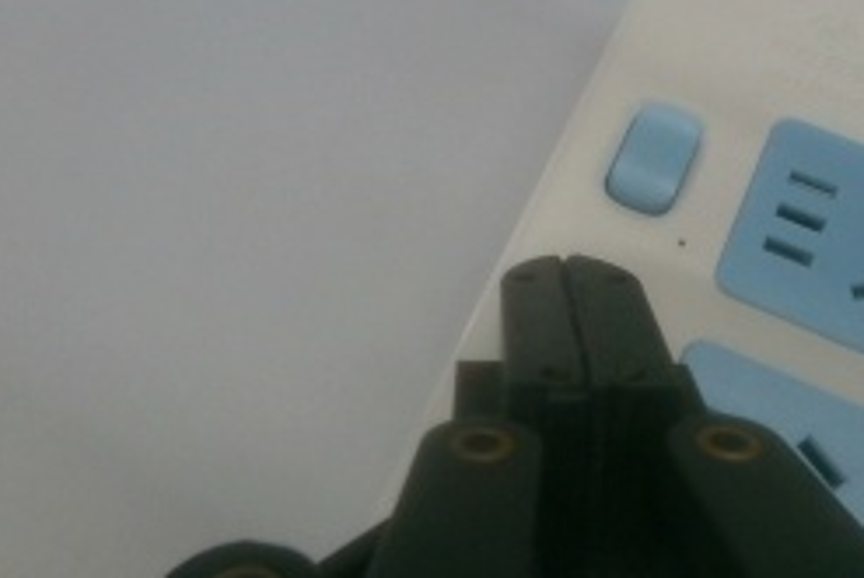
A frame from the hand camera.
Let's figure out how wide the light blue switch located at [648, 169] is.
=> 1.2 centimetres
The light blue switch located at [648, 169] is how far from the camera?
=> 12.7 centimetres
